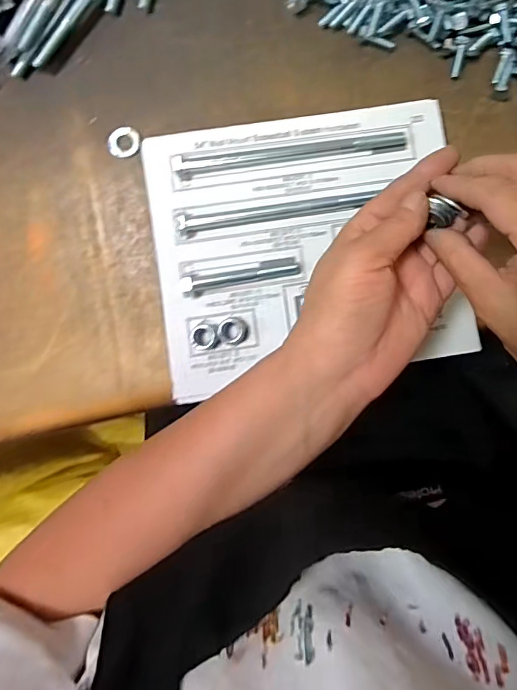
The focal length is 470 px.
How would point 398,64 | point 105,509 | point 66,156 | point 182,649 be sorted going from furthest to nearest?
point 66,156 > point 398,64 > point 105,509 > point 182,649

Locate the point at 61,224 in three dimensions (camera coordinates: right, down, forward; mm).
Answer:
(-147, -97, 373)

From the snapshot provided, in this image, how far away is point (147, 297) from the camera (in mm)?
376

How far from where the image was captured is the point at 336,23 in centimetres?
32.3

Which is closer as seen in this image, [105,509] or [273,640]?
[273,640]

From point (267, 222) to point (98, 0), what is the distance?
0.225 metres

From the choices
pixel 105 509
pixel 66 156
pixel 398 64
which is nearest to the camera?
pixel 105 509

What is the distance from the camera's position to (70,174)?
1.212 ft

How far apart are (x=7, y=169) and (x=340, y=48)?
27.8 cm

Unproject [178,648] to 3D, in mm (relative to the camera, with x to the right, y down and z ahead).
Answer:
(-26, 106, 209)

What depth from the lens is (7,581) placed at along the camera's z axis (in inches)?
11.48

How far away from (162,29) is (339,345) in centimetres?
30.1

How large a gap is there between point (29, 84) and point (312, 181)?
0.773ft

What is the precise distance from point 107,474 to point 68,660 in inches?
2.95

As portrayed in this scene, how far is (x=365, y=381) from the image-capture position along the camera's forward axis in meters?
0.242

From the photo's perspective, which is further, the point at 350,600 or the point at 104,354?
the point at 104,354

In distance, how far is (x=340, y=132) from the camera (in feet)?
1.058

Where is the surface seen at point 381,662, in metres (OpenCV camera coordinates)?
(0.049, 0.113, 0.200)

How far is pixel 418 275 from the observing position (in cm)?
25.8

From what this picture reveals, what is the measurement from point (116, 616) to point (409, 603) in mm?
128

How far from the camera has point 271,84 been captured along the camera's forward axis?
0.344 metres

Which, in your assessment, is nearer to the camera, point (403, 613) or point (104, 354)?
point (403, 613)

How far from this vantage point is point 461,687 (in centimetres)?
20.1
